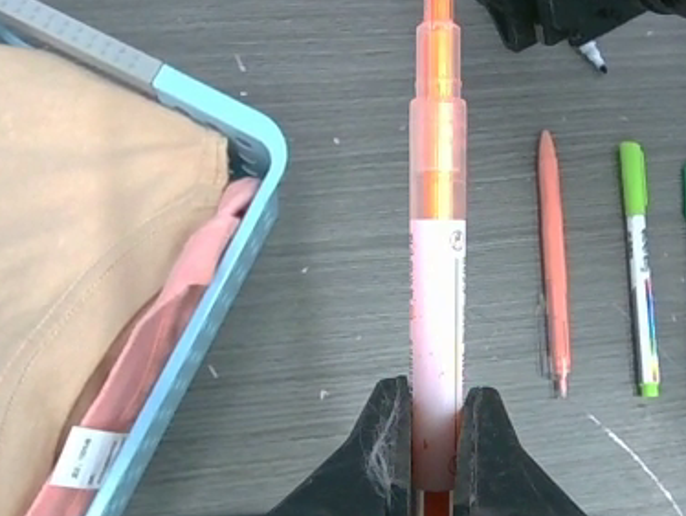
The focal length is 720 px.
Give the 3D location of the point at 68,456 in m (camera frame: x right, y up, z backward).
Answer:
(-0.105, -0.077, -0.287)

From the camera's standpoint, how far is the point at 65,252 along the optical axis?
310 millimetres

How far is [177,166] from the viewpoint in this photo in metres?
0.32

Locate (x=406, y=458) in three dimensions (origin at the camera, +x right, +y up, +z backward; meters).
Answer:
(0.009, -0.028, -0.100)

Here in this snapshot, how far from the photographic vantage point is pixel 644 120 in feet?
1.31

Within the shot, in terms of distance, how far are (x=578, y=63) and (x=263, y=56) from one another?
17.7 centimetres

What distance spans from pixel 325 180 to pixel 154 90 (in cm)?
10.6

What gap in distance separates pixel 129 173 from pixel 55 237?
0.04 meters

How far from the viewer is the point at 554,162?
0.39m

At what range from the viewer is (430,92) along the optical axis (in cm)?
12.4

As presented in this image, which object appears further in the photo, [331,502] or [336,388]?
[336,388]

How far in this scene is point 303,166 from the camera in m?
0.40

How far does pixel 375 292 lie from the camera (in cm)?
38.1

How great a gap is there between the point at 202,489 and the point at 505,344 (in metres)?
0.17

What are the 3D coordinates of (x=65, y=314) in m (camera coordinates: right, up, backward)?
(-0.109, -0.023, -0.300)

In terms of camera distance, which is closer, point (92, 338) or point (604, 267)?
point (92, 338)

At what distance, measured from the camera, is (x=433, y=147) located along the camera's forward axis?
0.12 metres

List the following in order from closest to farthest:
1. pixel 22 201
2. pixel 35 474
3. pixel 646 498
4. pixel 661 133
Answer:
pixel 35 474
pixel 22 201
pixel 646 498
pixel 661 133

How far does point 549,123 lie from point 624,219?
6.8cm

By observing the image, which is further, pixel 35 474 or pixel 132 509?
pixel 132 509

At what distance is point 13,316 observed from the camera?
0.30 meters

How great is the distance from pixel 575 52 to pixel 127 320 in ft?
0.93

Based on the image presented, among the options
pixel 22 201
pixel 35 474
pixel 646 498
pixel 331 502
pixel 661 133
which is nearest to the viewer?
pixel 331 502
